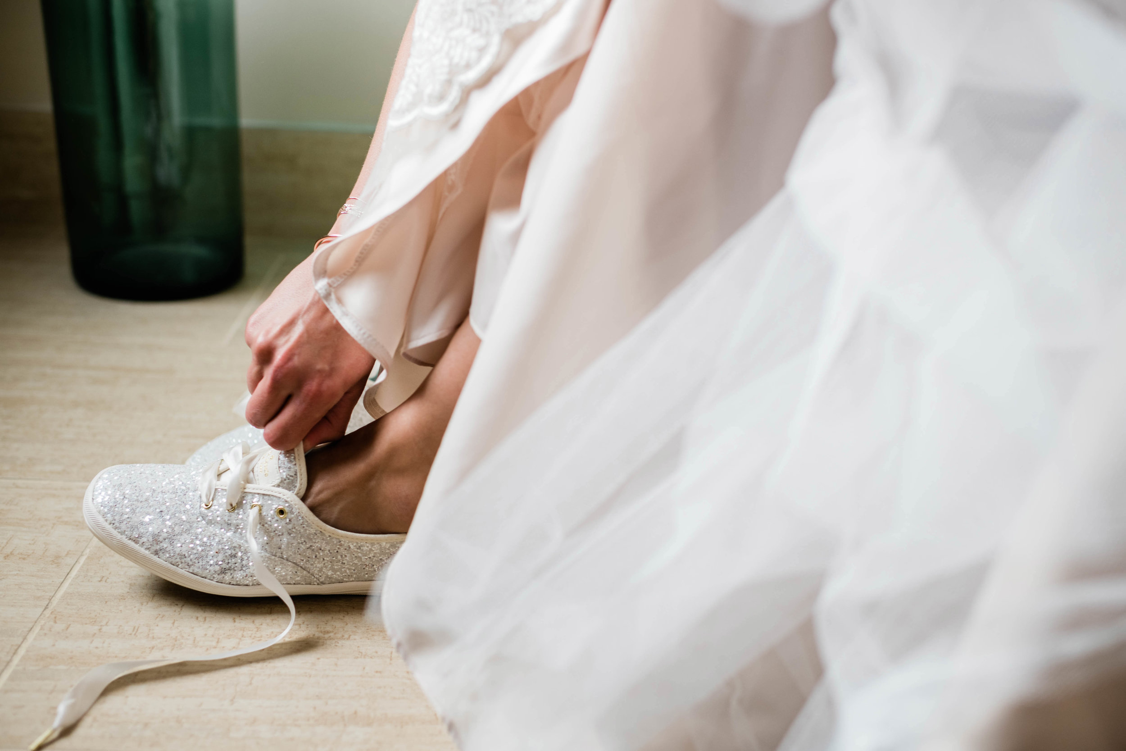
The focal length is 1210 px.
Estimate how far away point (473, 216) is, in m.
0.778
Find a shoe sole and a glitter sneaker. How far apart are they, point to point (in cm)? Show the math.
Shoe sole: pixel (202, 582), depth ≈ 82.5 cm
Glitter sneaker: pixel (222, 520), depth ≈ 83.0 cm
Offset across the image ≈ 4.3 cm
Depth offset = 83.0 − 82.5 = 0.5 cm
Distance = √(offset across the image² + depth offset²) = √(4.3² + 0.5²) = 4.3 cm
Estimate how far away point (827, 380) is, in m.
0.578
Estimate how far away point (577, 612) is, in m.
0.637
